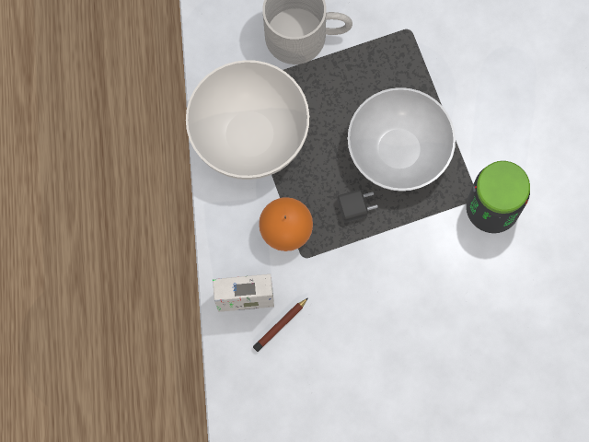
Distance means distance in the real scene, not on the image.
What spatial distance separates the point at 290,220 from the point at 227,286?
0.404 ft

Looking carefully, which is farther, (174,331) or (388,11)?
(174,331)

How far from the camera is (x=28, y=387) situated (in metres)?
2.572

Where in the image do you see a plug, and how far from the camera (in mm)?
(353, 205), 1821 mm

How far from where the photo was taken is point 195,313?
8.541ft

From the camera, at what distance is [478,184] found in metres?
1.733

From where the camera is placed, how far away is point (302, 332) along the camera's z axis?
5.914 feet

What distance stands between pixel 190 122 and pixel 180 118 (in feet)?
2.931

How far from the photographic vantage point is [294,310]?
5.904ft

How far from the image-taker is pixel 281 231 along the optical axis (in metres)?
1.772

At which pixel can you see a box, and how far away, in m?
(243, 293), 1.733 m

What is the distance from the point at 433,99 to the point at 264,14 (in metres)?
0.257

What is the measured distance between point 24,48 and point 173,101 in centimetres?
32.8

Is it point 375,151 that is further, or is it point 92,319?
point 92,319

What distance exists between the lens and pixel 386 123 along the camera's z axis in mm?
1868

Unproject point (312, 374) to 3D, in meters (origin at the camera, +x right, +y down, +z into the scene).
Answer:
(0.024, 0.204, 1.789)

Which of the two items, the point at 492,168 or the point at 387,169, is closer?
the point at 492,168

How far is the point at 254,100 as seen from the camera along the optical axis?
1875 mm

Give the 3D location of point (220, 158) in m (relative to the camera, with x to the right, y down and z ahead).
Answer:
(-0.102, -0.085, 1.847)
